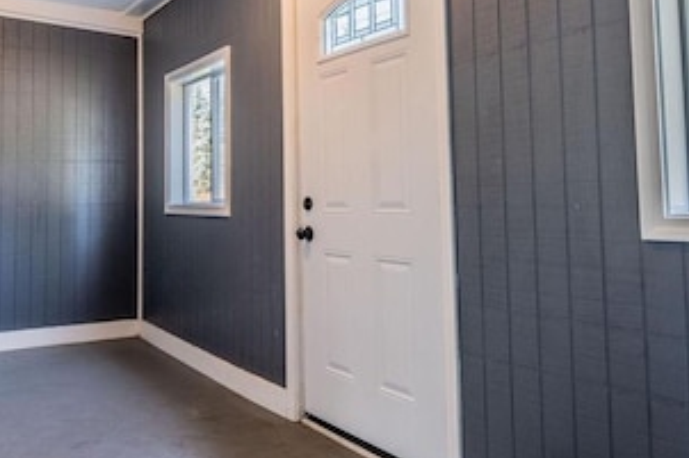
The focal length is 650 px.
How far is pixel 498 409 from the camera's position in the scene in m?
2.29

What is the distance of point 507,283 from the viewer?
2232mm

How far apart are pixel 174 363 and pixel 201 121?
5.45 ft

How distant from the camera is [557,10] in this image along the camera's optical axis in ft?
6.54

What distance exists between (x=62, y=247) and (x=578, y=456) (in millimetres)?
4087

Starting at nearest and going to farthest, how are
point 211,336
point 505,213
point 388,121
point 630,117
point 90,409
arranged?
point 630,117 → point 505,213 → point 388,121 → point 90,409 → point 211,336

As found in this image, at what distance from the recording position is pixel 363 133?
9.36ft

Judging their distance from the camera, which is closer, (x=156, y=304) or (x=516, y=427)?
(x=516, y=427)

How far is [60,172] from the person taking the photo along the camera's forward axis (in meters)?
4.87

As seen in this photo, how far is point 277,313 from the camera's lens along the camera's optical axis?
3467 millimetres

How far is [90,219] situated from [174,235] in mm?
891

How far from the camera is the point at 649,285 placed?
6.07 feet

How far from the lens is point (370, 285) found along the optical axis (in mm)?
2888

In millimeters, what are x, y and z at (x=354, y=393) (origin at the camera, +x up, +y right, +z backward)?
(-720, 32, -3024)

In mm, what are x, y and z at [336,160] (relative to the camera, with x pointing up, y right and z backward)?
(329, -47, -3021)

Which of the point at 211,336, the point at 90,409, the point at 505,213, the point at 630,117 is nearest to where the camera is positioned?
the point at 630,117

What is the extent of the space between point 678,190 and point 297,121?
1902 mm

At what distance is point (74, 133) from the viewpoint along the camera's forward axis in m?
4.91

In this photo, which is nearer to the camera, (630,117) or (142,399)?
(630,117)

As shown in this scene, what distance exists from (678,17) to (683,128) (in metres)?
0.30

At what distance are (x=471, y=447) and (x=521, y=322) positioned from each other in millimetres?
515

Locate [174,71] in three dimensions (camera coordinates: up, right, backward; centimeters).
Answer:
(115, -125, -455)

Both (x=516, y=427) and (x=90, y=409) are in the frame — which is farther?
(x=90, y=409)
